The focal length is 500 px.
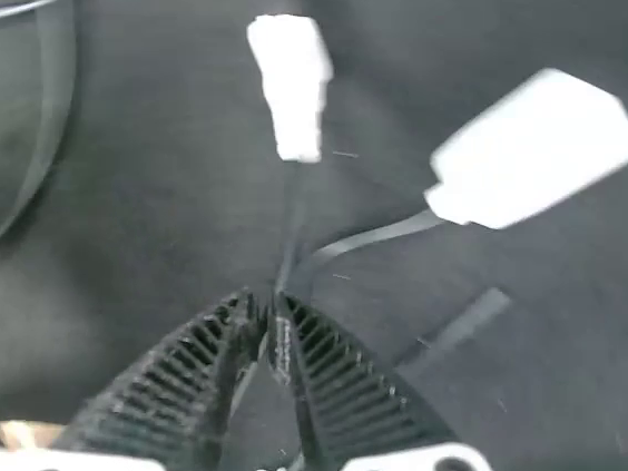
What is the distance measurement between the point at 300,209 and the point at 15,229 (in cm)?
11.6

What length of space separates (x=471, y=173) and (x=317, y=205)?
0.187 ft

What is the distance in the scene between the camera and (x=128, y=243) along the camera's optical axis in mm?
202

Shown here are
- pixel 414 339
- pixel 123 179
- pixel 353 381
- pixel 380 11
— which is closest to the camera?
pixel 353 381

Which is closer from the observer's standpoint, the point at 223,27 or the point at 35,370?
the point at 223,27

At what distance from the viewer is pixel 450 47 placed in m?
0.167

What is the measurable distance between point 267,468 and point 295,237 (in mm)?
128

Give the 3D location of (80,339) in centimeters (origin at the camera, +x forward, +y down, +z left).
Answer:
(22.4, 4.6, 10.5)

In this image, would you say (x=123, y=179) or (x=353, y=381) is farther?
(x=123, y=179)

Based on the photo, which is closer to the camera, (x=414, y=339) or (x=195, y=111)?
(x=195, y=111)

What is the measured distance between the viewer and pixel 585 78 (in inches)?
6.69

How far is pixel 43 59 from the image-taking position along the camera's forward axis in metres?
0.172

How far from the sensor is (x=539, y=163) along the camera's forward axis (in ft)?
0.502

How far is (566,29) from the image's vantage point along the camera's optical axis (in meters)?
0.164

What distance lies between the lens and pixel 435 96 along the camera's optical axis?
17.3 centimetres

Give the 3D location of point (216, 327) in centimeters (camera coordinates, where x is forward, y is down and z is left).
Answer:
(11.5, 2.1, 2.2)

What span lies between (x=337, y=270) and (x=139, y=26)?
11.4 cm

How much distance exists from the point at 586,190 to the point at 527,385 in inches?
3.56

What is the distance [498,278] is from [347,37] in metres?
0.109

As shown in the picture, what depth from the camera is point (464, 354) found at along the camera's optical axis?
219 mm

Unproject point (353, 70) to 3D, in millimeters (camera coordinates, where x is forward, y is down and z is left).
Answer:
(171, -55, -13)

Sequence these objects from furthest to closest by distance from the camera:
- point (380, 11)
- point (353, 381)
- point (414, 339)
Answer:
point (414, 339) → point (380, 11) → point (353, 381)

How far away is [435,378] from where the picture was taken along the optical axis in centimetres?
22.6
